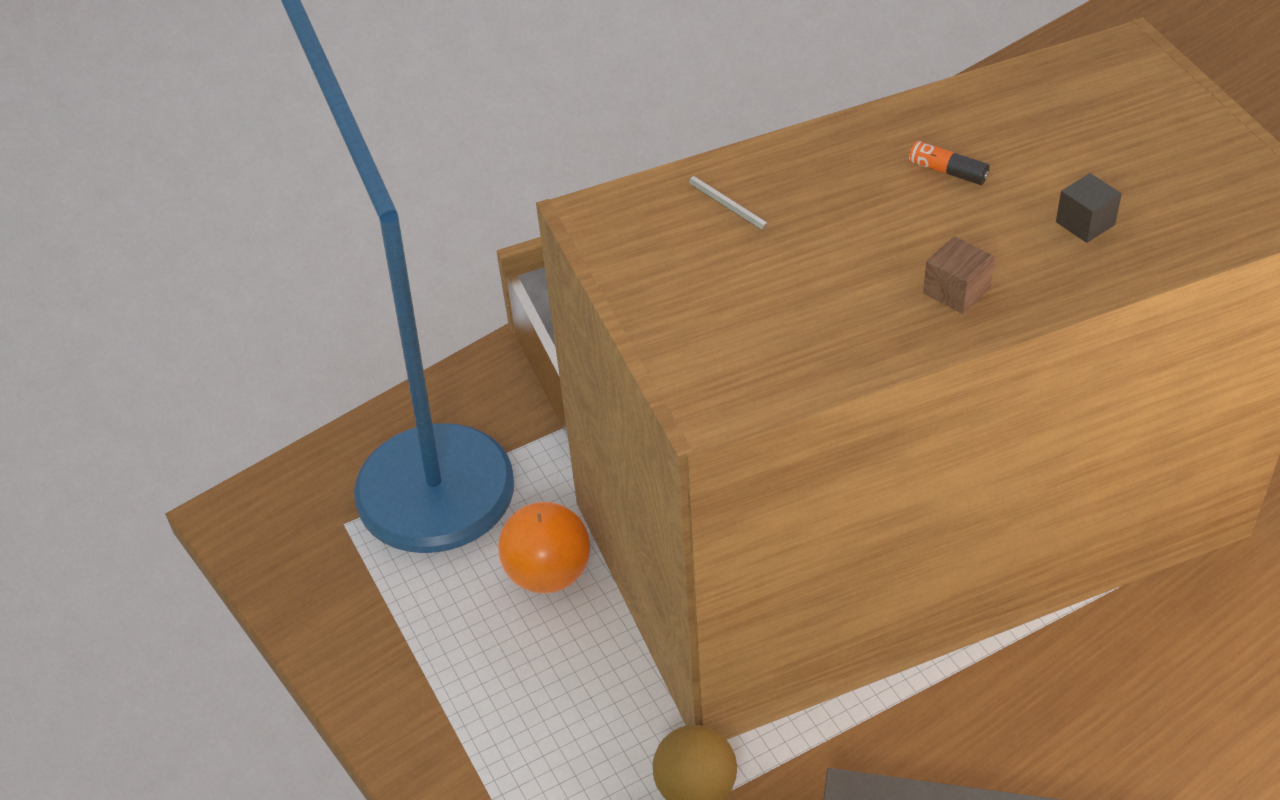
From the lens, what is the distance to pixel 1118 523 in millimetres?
1147

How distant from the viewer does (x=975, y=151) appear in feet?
3.527

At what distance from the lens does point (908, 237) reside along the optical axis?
102.3 cm

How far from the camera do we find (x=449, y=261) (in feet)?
9.280

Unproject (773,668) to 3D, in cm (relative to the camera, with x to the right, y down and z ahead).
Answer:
(8.9, 18.0, 110.3)

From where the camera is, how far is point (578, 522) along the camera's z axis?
1.216 metres

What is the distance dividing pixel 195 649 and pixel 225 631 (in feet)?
0.156

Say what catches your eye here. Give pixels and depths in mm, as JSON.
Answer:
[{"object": "battery", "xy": [949, 162], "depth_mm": 1051}]

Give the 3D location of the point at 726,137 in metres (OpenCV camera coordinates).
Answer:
(0.158, -0.480, 3.012)

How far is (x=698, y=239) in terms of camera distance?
1.033m

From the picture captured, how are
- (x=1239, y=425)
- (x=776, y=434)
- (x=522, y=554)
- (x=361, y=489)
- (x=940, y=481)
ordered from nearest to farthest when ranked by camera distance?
1. (x=776, y=434)
2. (x=940, y=481)
3. (x=1239, y=425)
4. (x=522, y=554)
5. (x=361, y=489)

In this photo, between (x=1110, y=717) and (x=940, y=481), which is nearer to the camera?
(x=940, y=481)

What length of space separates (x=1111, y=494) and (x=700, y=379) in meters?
0.337

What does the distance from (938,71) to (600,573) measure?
2.093m

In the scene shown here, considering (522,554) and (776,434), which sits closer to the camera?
(776,434)

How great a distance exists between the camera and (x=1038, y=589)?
1.168 metres

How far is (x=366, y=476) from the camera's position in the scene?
4.271 ft

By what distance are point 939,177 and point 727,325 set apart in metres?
0.189
